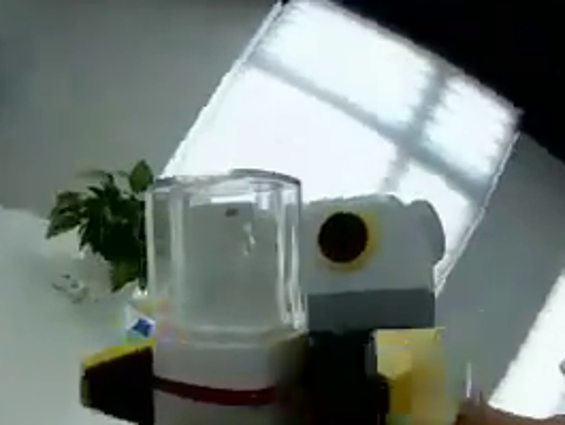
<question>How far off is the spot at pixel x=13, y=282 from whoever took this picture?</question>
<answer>around 0.862 meters</answer>
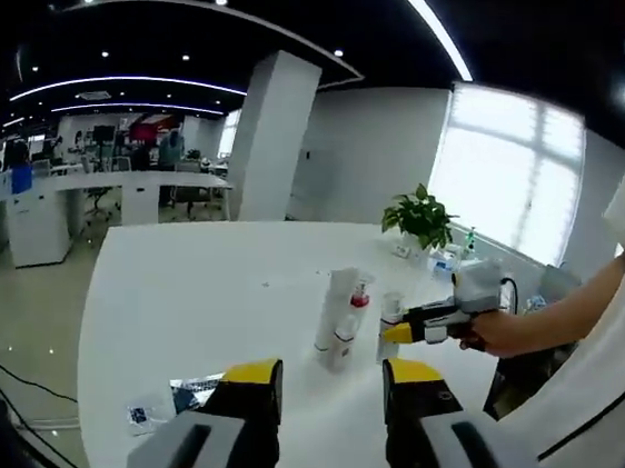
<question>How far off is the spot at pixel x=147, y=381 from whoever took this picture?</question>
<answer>around 0.238 meters</answer>
